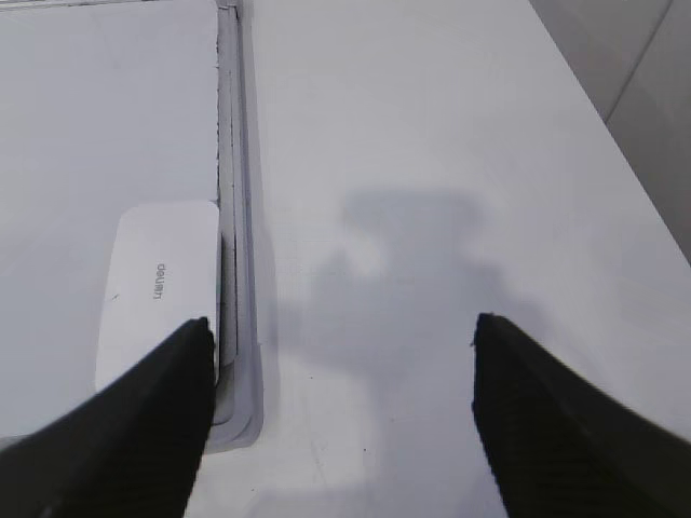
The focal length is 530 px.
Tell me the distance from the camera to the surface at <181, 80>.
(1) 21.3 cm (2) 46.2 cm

(2) 46.2 cm

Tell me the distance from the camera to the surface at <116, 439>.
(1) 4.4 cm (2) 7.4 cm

(2) 7.4 cm

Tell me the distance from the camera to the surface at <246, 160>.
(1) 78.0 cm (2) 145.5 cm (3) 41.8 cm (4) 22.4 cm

(3) 41.8 cm

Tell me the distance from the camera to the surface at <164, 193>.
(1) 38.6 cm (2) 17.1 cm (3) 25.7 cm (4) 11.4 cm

(1) 38.6 cm

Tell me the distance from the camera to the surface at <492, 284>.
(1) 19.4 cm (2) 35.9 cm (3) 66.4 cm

(2) 35.9 cm

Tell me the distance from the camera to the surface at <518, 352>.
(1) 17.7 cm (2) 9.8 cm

(2) 9.8 cm

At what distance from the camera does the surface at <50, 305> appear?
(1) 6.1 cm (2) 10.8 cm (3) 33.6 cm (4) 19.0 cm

(3) 33.6 cm

